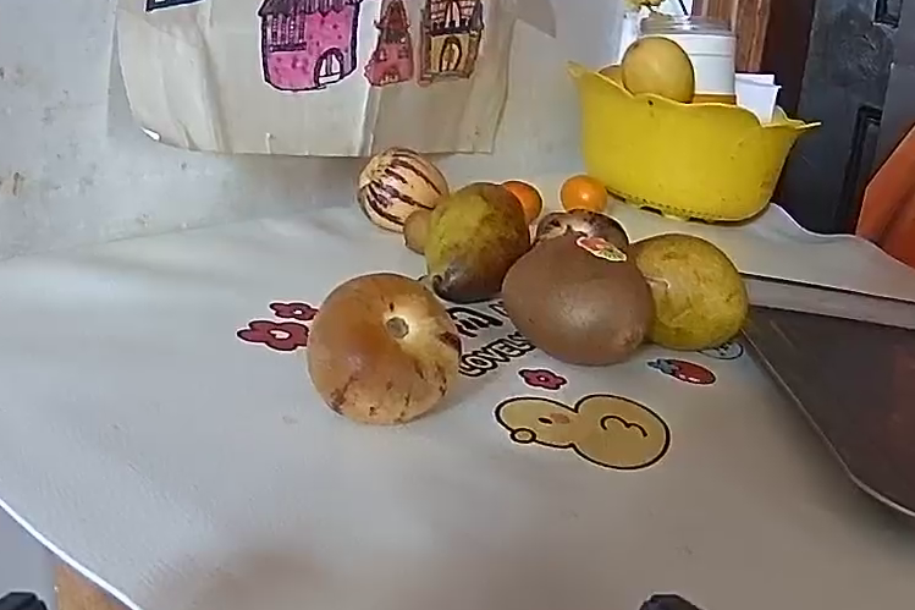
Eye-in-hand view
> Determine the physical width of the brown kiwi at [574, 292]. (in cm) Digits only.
6.0
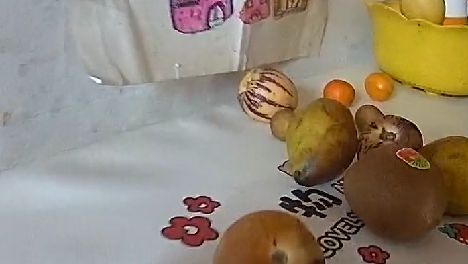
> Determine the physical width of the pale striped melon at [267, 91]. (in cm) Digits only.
5.0
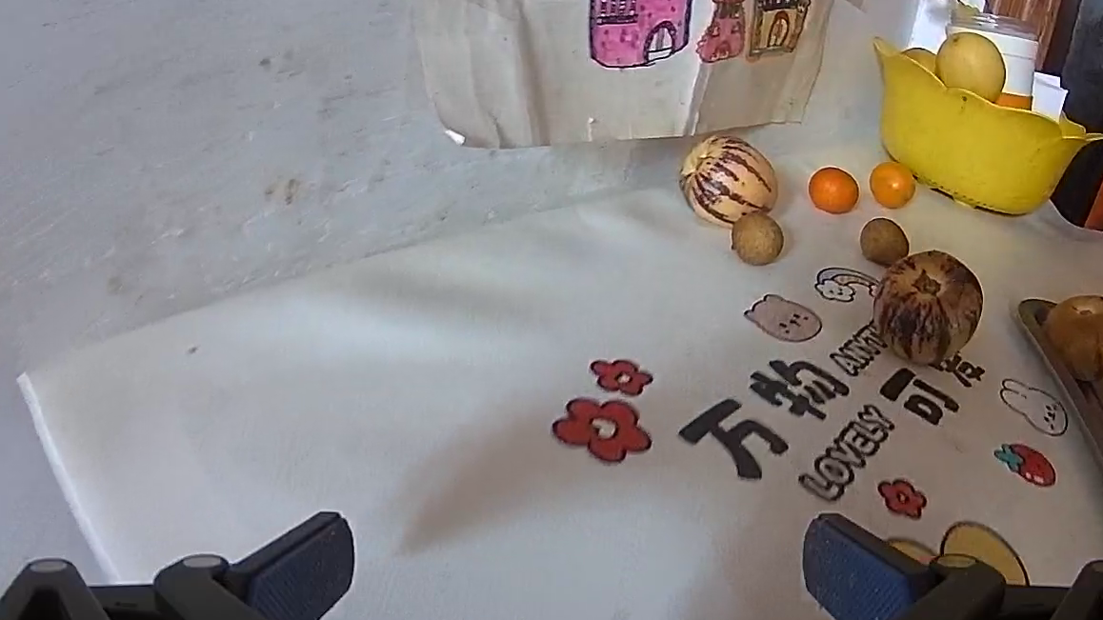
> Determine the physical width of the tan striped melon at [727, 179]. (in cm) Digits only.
4.9
